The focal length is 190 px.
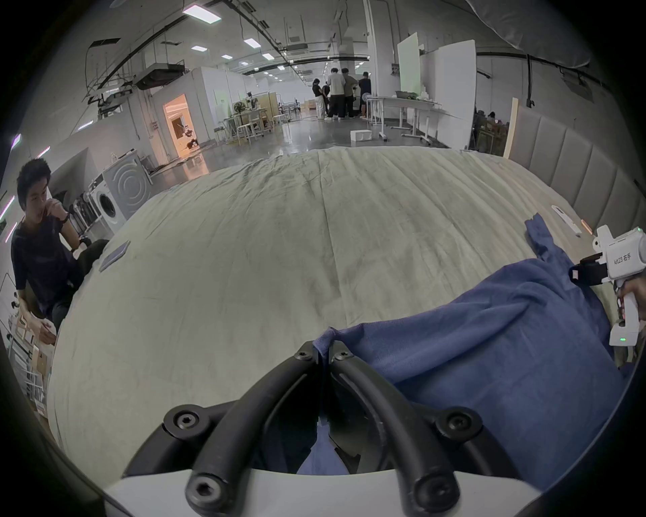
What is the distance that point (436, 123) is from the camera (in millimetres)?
2332

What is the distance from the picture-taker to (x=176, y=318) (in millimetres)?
209

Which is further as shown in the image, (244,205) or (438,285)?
(244,205)

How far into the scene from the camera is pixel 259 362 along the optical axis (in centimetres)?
16.8

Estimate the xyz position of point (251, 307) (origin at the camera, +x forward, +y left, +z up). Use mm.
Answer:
(214, 85, -57)

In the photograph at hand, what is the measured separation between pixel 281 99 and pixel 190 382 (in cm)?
743.8

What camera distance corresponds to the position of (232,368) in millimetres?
163

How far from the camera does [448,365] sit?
0.389ft

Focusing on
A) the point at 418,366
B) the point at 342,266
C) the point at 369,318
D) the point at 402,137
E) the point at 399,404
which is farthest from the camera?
the point at 402,137

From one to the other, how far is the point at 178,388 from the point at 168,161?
25.300ft

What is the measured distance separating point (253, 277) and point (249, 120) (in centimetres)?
580.9

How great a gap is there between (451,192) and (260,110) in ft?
20.087

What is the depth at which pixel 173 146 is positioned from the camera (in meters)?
4.448

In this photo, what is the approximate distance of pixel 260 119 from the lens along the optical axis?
436.6cm

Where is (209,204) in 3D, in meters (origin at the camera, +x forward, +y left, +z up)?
(0.437, 0.300, 0.145)

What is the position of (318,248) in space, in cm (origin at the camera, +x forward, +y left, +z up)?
(27.1, 0.6, 1.5)

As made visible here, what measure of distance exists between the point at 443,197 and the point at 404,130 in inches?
165.16

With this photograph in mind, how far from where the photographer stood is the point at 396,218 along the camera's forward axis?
0.305m

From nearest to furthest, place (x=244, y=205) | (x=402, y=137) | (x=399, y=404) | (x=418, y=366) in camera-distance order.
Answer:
(x=399, y=404)
(x=418, y=366)
(x=244, y=205)
(x=402, y=137)

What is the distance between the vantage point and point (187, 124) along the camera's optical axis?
4.355 metres

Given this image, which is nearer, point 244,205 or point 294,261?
point 294,261

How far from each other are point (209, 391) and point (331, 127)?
501.9 centimetres

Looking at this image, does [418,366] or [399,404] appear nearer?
[399,404]
